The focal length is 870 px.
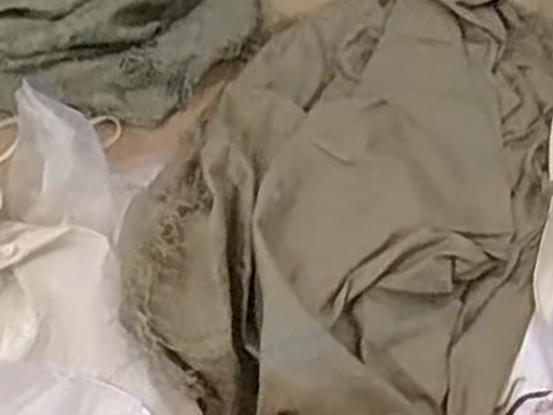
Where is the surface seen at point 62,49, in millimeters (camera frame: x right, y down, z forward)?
(-267, -197, 1069)

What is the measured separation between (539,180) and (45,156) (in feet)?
1.863

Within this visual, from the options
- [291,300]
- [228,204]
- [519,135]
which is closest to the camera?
[291,300]

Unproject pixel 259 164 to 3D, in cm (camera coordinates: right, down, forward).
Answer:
(-2.0, -4.9, 97.2)

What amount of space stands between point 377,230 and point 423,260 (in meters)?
0.077

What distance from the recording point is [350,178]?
0.973 m

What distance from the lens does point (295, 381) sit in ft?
2.504

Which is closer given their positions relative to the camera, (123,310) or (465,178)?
(123,310)

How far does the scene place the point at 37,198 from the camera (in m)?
0.973

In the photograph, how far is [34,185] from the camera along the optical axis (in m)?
0.984

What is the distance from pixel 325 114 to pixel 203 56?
20.0cm

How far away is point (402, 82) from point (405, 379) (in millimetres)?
393

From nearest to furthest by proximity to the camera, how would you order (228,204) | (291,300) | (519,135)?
(291,300) → (228,204) → (519,135)

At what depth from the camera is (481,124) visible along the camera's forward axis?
105.3 cm

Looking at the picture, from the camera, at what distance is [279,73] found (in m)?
1.095

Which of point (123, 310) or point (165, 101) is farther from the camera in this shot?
point (165, 101)

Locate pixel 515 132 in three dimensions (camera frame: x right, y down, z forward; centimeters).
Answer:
(28.9, -9.1, 106.5)

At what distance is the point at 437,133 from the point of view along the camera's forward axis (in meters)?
1.031

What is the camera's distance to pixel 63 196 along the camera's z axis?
0.970m

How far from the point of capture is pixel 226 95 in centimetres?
106.8

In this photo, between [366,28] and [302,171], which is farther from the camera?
[366,28]

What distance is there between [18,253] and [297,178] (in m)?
0.305

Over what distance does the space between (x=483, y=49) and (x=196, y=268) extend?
0.508 m
